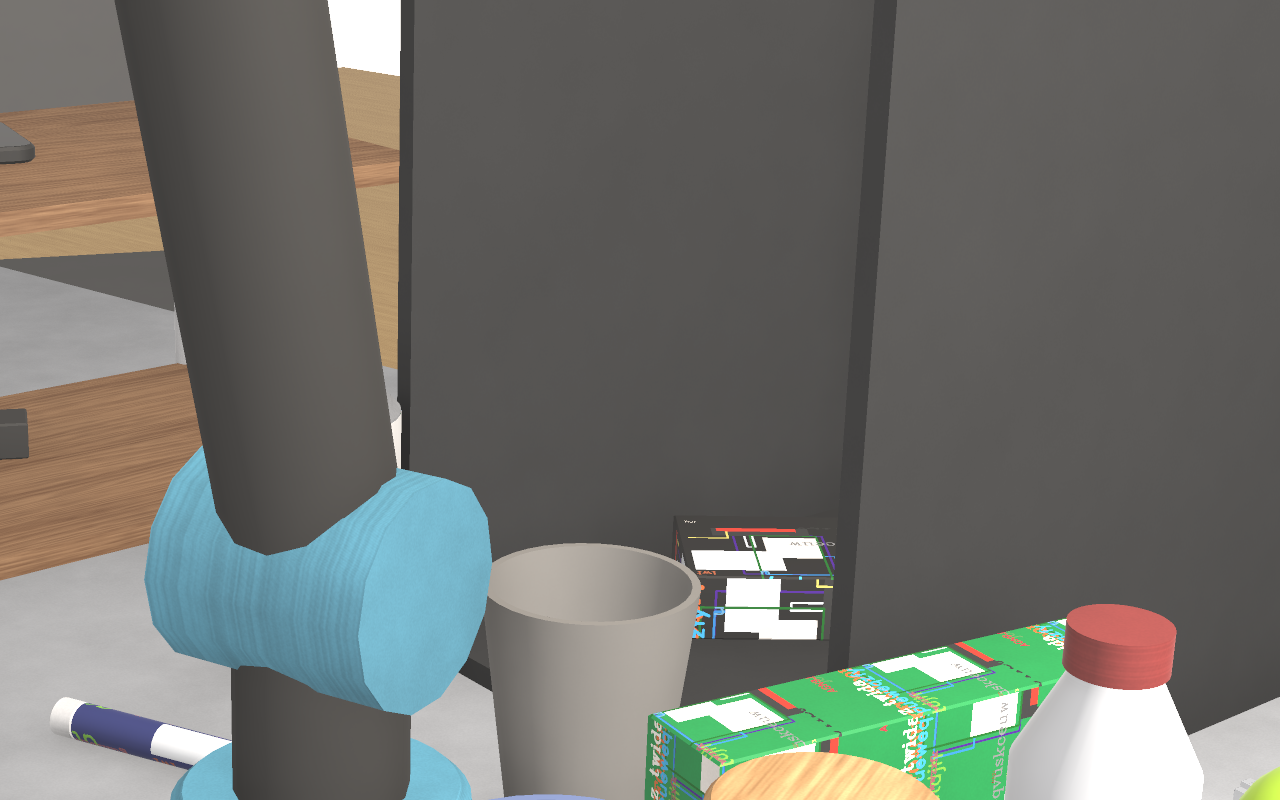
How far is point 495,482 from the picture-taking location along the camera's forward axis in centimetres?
93.7

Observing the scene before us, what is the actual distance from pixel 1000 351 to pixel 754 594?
0.718 ft

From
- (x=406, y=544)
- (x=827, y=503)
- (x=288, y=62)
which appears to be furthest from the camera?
(x=827, y=503)

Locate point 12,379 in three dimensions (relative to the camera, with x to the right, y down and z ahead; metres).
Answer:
(-0.360, -0.012, 1.268)

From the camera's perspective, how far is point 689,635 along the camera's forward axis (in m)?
0.75

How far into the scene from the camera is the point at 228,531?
678mm

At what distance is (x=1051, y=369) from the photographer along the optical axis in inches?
29.76

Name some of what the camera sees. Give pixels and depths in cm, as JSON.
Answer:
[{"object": "box", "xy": [759, 575], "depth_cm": 91.7}]

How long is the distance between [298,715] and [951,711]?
0.665 feet

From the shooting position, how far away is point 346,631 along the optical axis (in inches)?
25.90

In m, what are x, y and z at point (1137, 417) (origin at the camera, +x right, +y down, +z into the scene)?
(0.179, 0.006, 0.796)

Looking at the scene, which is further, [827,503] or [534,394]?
[827,503]

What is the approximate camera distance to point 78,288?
4.828ft

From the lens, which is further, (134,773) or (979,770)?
(134,773)

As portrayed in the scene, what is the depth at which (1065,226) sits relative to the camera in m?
0.74

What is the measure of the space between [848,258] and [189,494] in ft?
1.44

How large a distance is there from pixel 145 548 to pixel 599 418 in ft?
0.74

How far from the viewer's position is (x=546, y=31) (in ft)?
2.94
